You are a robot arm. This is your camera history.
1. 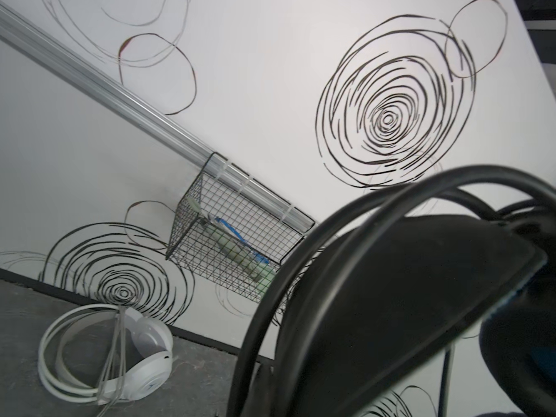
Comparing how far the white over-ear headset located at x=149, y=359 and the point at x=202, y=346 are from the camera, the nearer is the white over-ear headset located at x=149, y=359.
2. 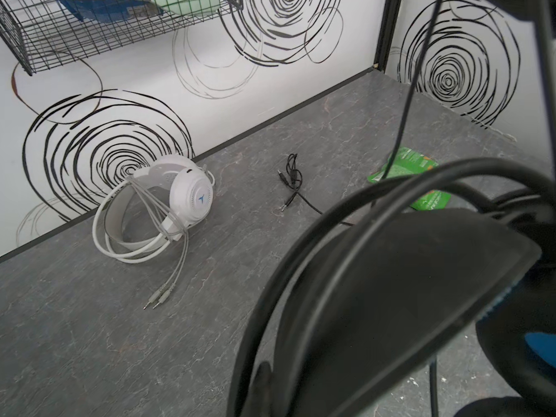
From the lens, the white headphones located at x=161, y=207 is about 48.9 cm away.
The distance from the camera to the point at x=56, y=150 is 53.2 cm.
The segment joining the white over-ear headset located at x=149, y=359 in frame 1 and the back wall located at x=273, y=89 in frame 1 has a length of 50.9 cm.
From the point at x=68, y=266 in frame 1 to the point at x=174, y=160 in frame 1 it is 33.1 cm.
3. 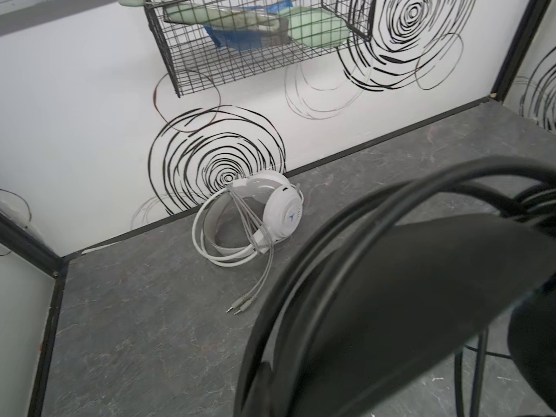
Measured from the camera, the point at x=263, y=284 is 50.3 cm away.
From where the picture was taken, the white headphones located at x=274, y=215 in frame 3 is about 50.0 cm away.
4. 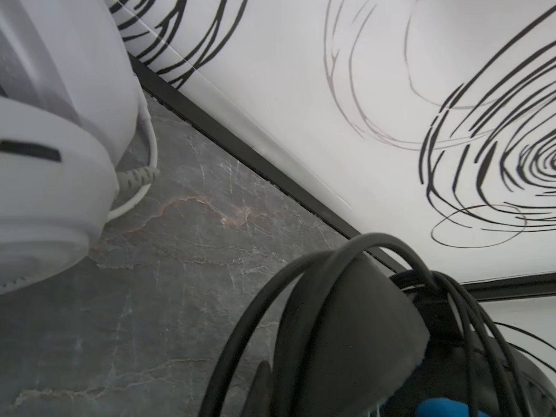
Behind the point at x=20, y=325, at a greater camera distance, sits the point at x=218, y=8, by 8.2 cm.
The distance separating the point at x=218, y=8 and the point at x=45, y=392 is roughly 24.1 cm.
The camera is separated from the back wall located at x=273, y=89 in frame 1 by 50.0 cm.
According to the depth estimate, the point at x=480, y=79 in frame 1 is 54.5 cm from the camera.
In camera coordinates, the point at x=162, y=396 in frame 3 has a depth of 42.0 cm.
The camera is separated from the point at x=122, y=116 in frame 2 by 56.3 cm.
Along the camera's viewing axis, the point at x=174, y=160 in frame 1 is 54.0 cm out.
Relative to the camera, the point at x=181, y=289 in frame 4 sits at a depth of 18.7 cm.
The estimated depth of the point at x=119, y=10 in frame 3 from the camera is 42.2 cm.
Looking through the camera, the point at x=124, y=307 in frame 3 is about 52.6 cm away.
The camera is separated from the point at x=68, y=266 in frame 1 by 60.5 cm.
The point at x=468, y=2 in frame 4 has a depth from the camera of 19.1 cm.
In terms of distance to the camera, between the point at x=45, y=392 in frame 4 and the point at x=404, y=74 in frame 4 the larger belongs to the point at x=404, y=74 in frame 4.
